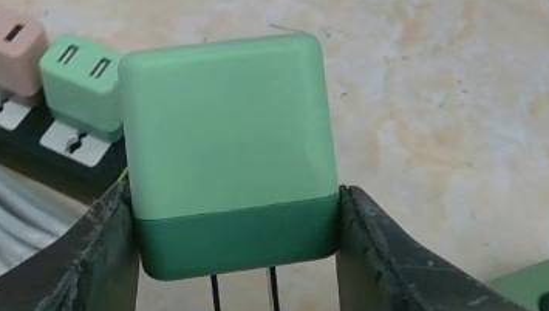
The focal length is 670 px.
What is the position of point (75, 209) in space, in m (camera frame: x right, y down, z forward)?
(-0.106, 0.029, 0.351)

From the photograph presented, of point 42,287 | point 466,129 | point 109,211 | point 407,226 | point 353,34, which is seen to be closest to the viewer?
point 42,287

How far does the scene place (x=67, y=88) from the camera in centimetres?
31.3

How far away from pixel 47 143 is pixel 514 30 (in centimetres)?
31.6

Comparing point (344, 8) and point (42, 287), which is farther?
point (344, 8)

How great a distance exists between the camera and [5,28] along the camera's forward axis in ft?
1.046

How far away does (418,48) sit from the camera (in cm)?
44.2

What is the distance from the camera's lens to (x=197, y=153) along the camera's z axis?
0.126 m

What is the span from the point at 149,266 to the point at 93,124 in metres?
0.213

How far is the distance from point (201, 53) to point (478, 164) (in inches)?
11.94

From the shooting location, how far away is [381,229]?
11.8cm

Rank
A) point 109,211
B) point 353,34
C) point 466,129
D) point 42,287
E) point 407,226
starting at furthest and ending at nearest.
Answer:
point 353,34 > point 466,129 > point 407,226 > point 109,211 > point 42,287

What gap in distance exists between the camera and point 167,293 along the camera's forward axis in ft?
1.101

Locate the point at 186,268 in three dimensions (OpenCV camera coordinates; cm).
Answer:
(-1.7, 2.2, 13.0)

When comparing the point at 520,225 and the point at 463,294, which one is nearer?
the point at 463,294

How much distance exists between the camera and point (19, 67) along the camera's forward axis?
0.319 m

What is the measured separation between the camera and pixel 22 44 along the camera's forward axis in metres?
0.314

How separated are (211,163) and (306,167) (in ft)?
0.061

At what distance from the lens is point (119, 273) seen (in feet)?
0.380

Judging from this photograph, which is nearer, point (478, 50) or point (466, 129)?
point (466, 129)

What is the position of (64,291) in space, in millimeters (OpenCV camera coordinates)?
(-28, 18, 87)

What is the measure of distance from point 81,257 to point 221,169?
0.117 feet

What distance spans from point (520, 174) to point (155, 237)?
1.035 ft
